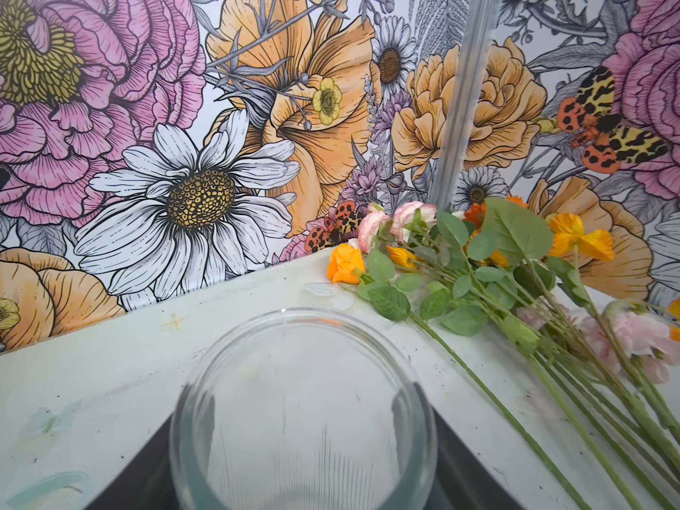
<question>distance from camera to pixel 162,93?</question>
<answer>That's 32.7 centimeters.</answer>
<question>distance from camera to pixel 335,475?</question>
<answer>That's 8.6 centimeters.</answer>
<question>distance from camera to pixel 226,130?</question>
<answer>That's 39.0 centimeters.</answer>
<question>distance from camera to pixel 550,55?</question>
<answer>That's 53.9 centimeters.</answer>
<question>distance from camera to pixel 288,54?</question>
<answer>That's 40.6 centimeters.</answer>
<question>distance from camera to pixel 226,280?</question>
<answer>That's 48.4 centimeters.</answer>
